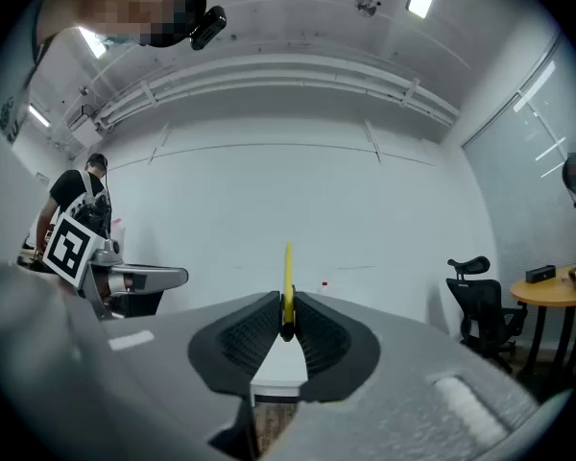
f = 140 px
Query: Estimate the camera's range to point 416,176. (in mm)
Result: Roughly 1139 mm
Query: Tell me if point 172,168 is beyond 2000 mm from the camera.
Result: No
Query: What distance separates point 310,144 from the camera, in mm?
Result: Roughly 1166 mm
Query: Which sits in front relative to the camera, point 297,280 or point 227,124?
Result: Point 297,280
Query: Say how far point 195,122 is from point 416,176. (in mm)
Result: Roughly 2503 mm
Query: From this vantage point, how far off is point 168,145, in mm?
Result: Roughly 1186 mm
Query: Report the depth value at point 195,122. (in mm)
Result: Roughly 1268 mm
